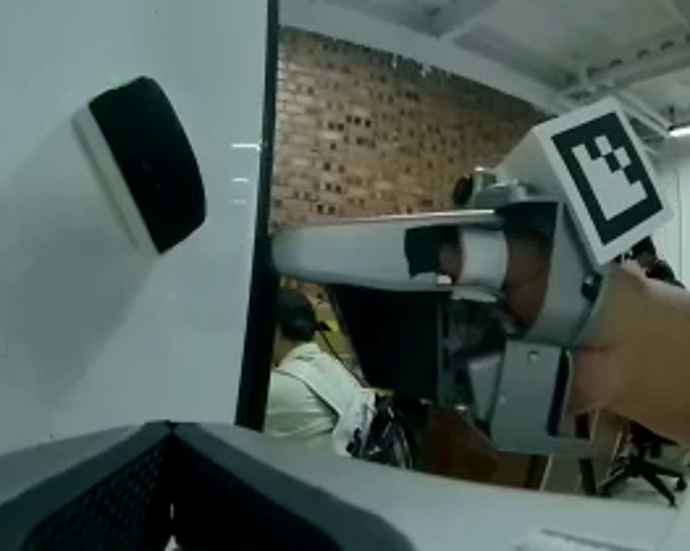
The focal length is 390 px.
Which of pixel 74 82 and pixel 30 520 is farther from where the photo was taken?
pixel 74 82

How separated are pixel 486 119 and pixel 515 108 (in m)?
0.45

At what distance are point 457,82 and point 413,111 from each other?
61.0cm

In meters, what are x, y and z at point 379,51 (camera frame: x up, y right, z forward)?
(1.609, 0.343, 2.785)

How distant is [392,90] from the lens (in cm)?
282.7

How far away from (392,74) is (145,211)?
3.00m

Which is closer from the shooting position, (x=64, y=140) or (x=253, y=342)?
(x=64, y=140)

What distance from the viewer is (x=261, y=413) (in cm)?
41.4

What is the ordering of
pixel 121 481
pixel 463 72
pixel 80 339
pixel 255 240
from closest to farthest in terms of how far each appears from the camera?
pixel 121 481 < pixel 80 339 < pixel 255 240 < pixel 463 72

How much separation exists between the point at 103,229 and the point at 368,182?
8.430ft

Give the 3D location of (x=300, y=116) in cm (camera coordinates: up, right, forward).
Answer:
(100.6, -23.7, 244.5)

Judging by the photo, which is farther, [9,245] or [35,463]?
[9,245]

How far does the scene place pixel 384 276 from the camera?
0.562 feet

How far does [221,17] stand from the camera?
1.034ft

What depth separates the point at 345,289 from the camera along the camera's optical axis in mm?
199

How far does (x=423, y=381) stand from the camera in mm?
226

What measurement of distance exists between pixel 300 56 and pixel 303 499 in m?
2.82

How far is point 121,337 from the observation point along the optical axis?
242 millimetres

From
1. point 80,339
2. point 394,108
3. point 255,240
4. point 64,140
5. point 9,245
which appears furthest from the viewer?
point 394,108

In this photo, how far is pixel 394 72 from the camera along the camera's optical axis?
2847 millimetres

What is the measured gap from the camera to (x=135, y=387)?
0.846 ft

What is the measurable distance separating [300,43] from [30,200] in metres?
2.74

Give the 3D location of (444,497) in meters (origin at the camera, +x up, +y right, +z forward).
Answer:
(-0.041, 0.021, 0.076)
